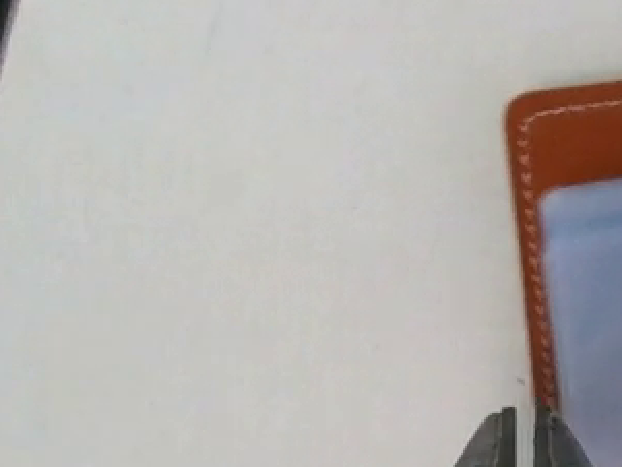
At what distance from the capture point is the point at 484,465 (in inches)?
4.39

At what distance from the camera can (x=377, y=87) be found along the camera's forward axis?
0.502 feet

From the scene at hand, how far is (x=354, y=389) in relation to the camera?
169 mm

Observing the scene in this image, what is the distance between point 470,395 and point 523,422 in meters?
0.01

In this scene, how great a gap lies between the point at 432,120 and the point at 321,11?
2.5 cm

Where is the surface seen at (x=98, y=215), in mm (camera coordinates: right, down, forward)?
(-35, -2, 165)

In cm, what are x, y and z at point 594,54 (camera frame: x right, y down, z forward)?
(4.7, -3.0, 14.6)

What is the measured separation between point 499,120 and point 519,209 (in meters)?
0.02

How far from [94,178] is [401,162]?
51mm

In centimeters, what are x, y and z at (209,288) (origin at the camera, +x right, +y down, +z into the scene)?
(-1.7, 1.0, 16.7)

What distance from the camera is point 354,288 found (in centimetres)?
16.3

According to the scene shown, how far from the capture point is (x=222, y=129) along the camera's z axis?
0.520 ft

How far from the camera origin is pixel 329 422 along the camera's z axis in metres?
0.17

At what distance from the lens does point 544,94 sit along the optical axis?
14.8 cm

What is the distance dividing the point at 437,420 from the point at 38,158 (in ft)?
0.27

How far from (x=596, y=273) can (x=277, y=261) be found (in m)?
0.06

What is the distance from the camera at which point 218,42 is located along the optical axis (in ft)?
0.51

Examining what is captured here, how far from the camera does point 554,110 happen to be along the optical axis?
14.7 cm
